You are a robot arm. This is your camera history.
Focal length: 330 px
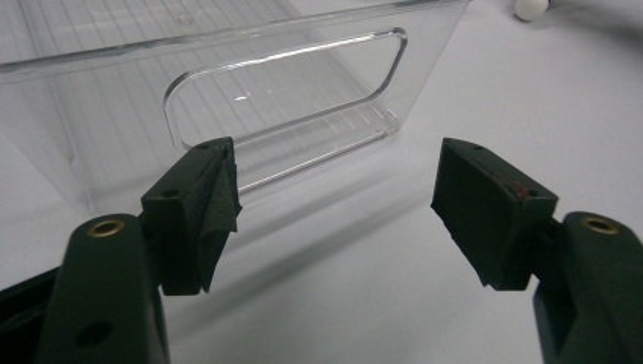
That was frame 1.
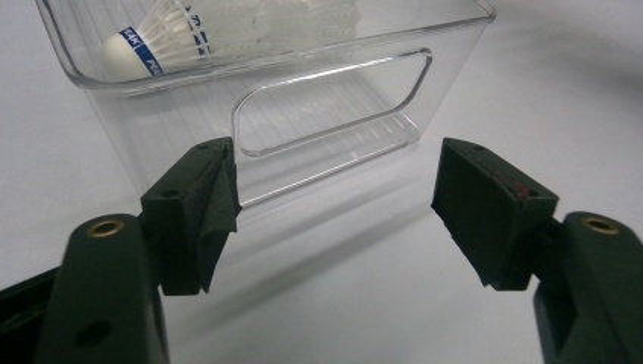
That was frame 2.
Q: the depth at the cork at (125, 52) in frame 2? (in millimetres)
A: 159 mm.
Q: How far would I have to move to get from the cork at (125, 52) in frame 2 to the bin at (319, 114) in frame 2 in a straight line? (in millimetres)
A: 104 mm.
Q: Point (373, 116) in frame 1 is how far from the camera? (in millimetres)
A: 189 mm.
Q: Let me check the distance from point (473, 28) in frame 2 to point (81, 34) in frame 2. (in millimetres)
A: 225 mm.
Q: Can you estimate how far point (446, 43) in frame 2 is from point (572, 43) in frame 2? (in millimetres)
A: 293 mm.
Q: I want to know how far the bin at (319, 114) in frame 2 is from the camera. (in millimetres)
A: 198 mm.
